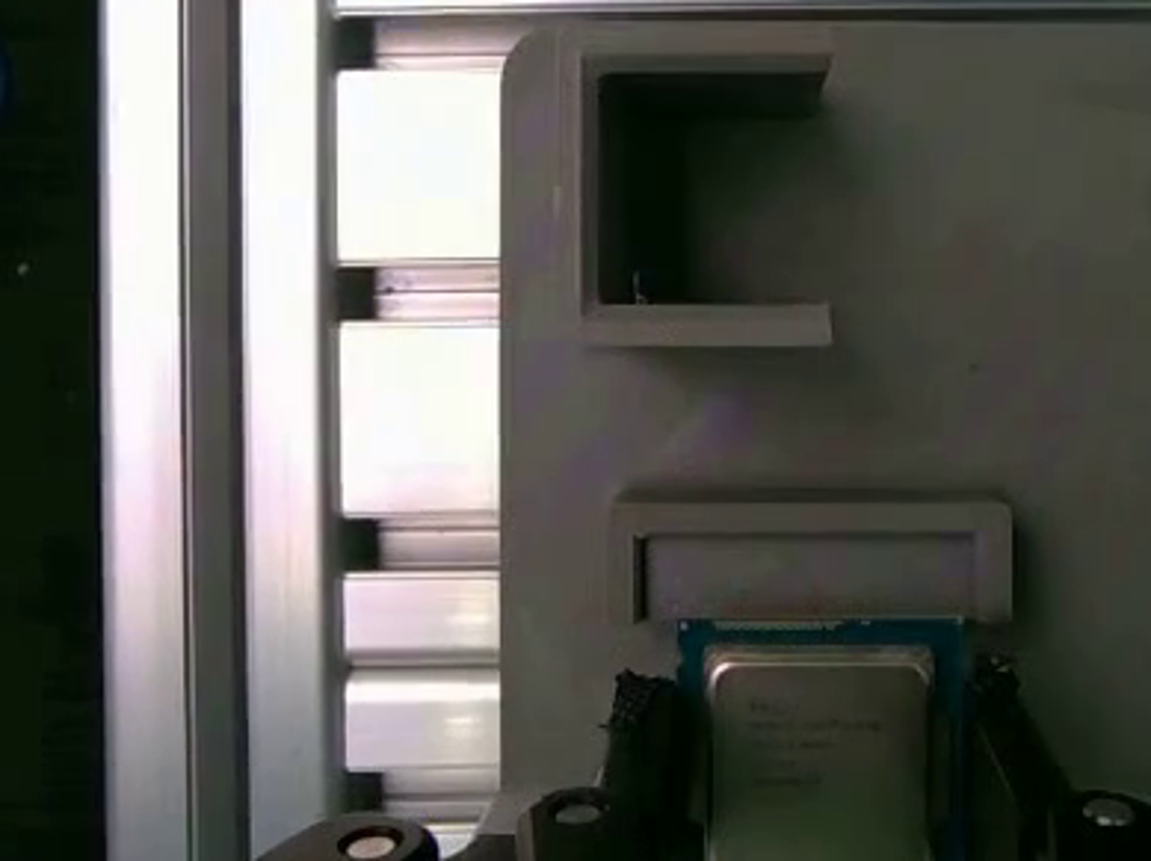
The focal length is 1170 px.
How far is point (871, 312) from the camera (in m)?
0.18
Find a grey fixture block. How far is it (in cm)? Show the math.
Location: (723, 557)
Endpoints: (611, 559), (1010, 559)
Apparent size = 1010 - 611 = 399 px
True size: about 5.7 cm
Depth = focal length * true size / apparent size = 1170 * 5.7 / 399 = 16.7 cm
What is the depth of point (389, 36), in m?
0.19
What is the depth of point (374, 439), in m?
0.18
